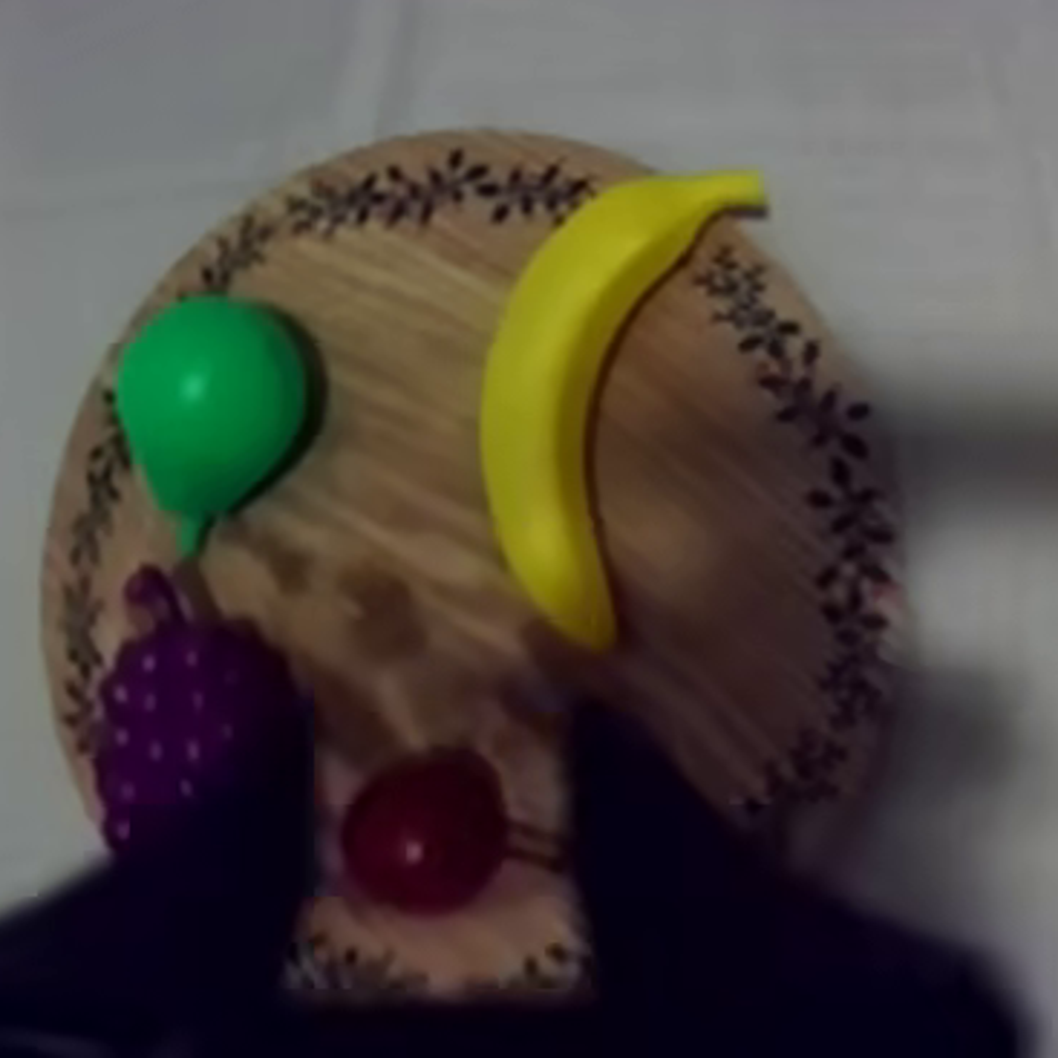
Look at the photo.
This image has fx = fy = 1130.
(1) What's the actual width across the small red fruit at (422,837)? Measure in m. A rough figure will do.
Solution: 0.05 metres
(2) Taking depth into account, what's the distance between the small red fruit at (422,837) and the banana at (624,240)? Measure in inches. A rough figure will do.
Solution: 7 inches
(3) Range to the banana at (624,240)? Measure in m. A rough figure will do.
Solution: 0.31 metres
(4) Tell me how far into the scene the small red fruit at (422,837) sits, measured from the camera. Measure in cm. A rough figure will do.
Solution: 31 centimetres
